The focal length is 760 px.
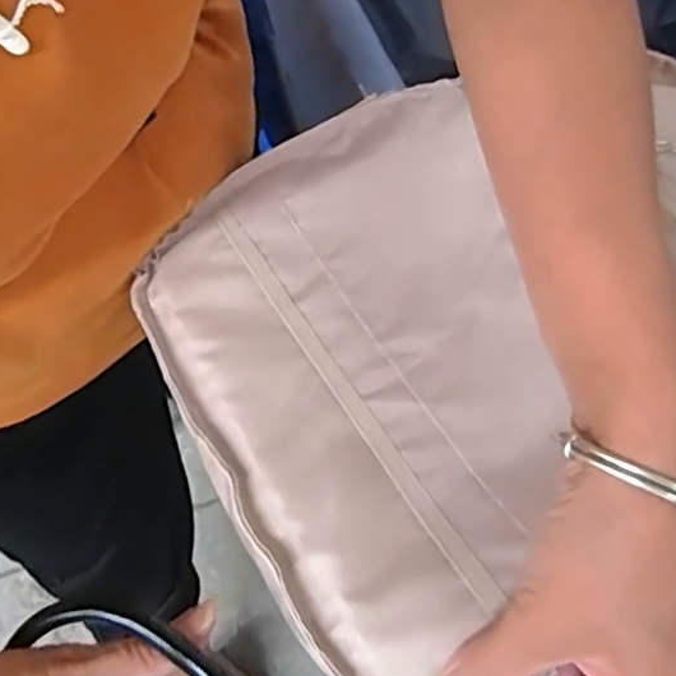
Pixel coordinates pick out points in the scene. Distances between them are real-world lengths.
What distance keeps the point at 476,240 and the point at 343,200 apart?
0.245ft

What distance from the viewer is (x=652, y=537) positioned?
0.243 metres

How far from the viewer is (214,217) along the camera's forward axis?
1.340ft

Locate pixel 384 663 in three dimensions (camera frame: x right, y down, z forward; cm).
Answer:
(1.9, 12.6, 31.0)

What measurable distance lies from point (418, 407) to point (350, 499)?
5.3 centimetres

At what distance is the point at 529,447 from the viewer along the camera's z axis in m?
0.339

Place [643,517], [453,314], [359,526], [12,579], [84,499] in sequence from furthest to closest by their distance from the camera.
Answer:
[12,579] → [84,499] → [453,314] → [359,526] → [643,517]

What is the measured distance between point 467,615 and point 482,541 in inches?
1.20

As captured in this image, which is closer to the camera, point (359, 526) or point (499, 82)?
point (499, 82)

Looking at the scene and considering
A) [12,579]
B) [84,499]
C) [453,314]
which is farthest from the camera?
[12,579]

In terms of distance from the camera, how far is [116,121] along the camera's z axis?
0.864 feet

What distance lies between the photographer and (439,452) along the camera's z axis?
350 millimetres

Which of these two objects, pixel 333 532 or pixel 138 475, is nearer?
pixel 333 532

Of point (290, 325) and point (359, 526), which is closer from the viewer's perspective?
point (359, 526)

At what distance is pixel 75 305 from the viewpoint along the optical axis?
357 mm

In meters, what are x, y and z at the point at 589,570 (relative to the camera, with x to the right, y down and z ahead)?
(0.081, 0.074, 0.248)

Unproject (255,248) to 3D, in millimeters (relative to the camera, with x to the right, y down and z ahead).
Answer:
(-43, -49, 403)

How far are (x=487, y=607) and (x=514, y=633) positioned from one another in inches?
1.47

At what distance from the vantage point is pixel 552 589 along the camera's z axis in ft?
0.837

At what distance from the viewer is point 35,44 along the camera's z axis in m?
0.217

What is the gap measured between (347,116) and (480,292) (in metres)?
0.128

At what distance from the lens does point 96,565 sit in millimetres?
687

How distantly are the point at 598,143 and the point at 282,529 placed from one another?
20.8 cm
